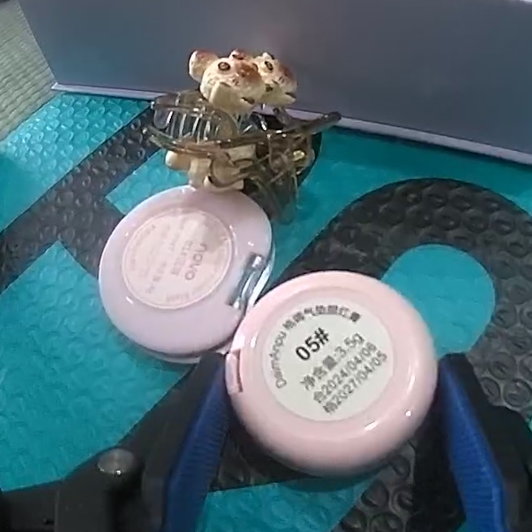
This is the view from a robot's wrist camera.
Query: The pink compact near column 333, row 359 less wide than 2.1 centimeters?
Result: No.
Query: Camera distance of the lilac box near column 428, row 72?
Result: 14.3 centimeters.
